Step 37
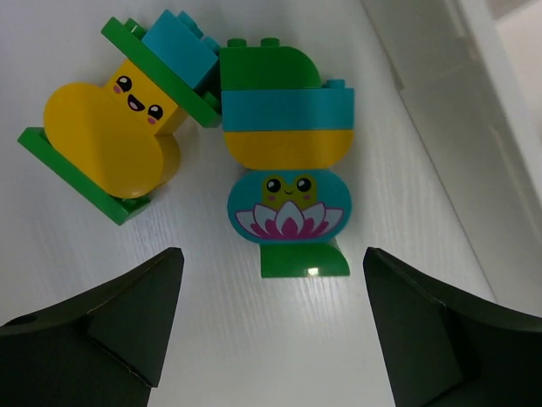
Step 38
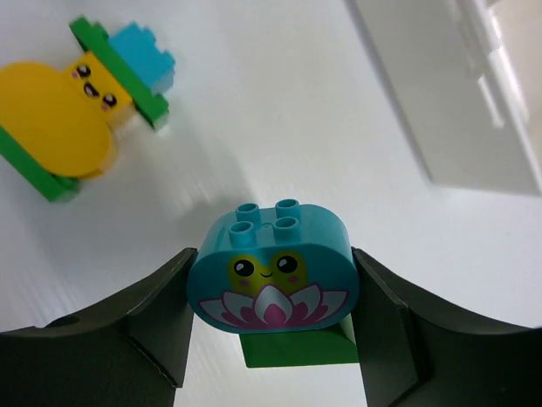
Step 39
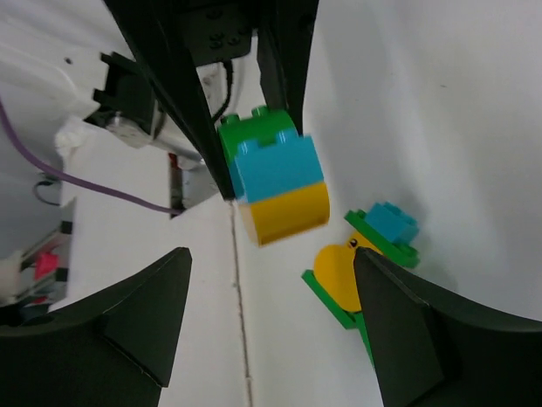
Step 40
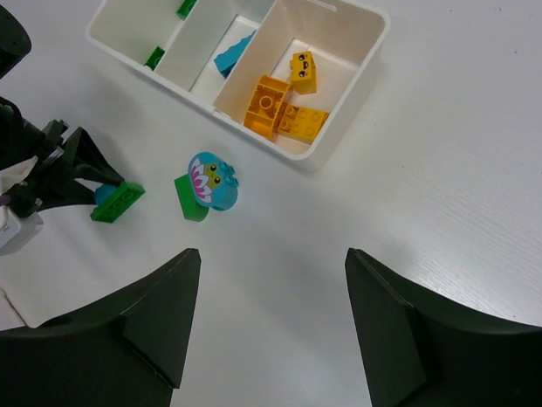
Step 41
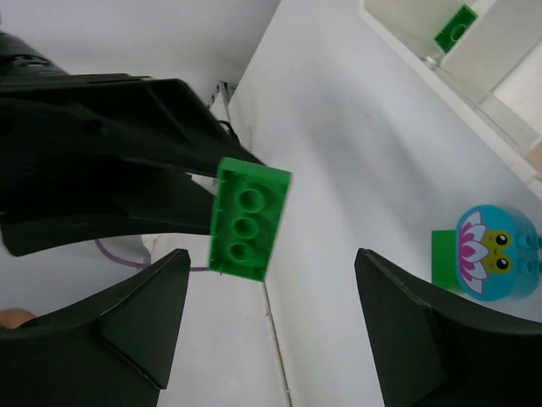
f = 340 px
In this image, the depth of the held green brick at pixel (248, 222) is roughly 16.4 cm.
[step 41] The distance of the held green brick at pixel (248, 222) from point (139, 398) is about 8.7 cm.
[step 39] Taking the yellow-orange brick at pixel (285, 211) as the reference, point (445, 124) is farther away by 14.9 cm.
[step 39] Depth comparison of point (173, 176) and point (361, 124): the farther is point (173, 176).
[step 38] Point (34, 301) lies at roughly 19.9 cm from the camera.
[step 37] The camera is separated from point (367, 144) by 19.6 cm.
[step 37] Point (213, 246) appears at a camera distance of 20.9 cm.
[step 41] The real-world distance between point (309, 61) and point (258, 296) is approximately 35.3 cm.
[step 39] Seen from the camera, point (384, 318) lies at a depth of 11.2 cm.
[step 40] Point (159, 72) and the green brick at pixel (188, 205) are 14.9 cm apart.
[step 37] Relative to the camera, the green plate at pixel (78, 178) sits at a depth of 17.1 cm.
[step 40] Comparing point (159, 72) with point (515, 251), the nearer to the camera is point (515, 251).
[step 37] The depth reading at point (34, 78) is 19.0 cm.
